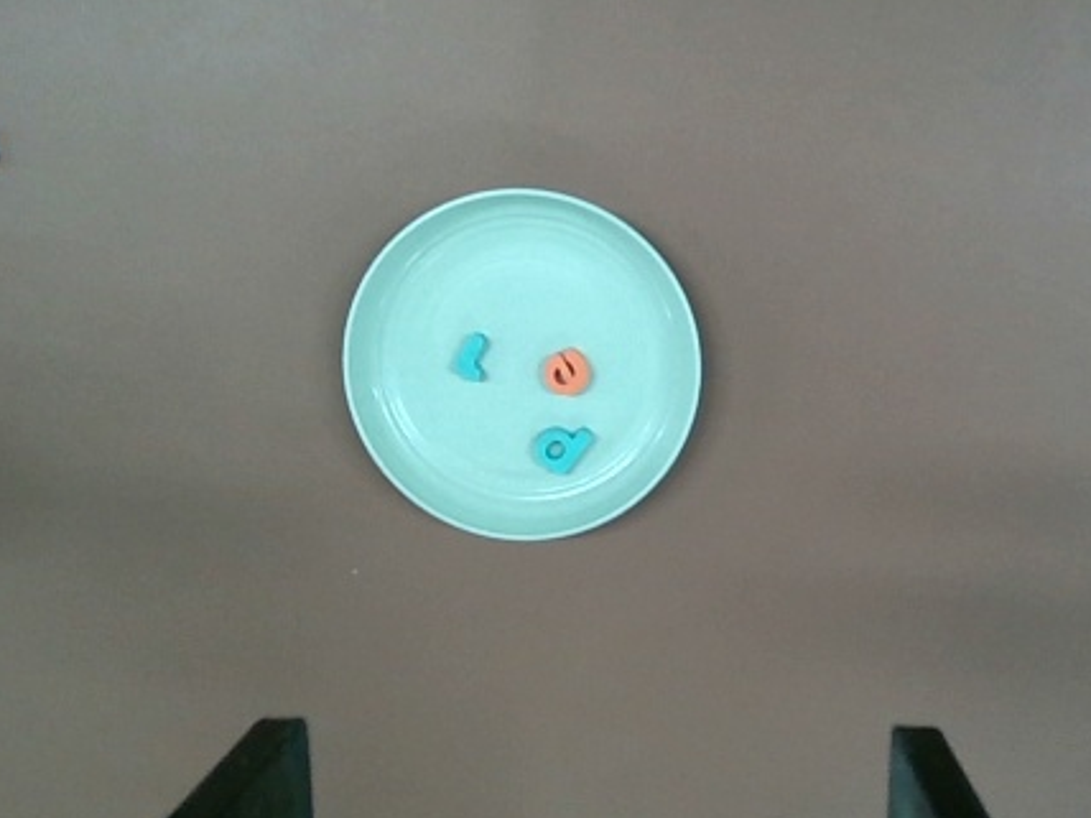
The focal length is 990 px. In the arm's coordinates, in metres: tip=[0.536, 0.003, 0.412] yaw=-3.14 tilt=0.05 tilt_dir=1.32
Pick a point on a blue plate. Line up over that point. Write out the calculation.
Blue plate: at (500, 281)
Where the gripper would land: (657, 377)
Offset right in the image: about -0.088 m
Offset up in the image: about 0.055 m
Image right, in the arm's axes = (cos(yaw), sin(yaw)) = (cos(-3.14), sin(-3.14)) = (-1.000, -0.002)
Image up, in the arm's axes = (-sin(yaw), cos(yaw)) = (0.002, -1.000)
Move = offset right * image right + offset up * image up = -0.088 * (-1.000, -0.002) + 0.055 * (0.002, -1.000) = (0.088, -0.055) m
New position = tip + move = (0.536, 0.003) + (0.088, -0.055) = (0.624, -0.052) m
Length of the move = sqrt(0.088^2 + (-0.055)^2) = 0.104 m
Lined up to begin with (within 0.02 m)? 0.104 >= 0.02, so no
